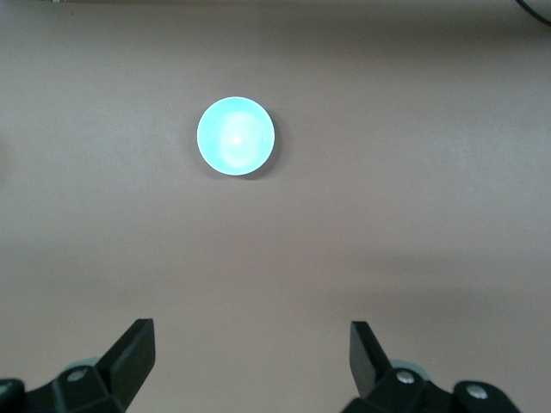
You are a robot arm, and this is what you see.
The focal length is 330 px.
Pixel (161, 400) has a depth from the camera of 59.3 centimeters.
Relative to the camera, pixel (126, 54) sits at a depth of 55.3 centimeters.
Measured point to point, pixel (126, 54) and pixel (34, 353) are 55.1 centimeters apart.
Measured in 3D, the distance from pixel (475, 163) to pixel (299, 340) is 42.3 centimeters.
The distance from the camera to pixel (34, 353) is 59.3 centimeters.
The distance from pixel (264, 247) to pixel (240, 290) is 8.6 centimeters.
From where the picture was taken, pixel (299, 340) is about 57.8 centimeters away.
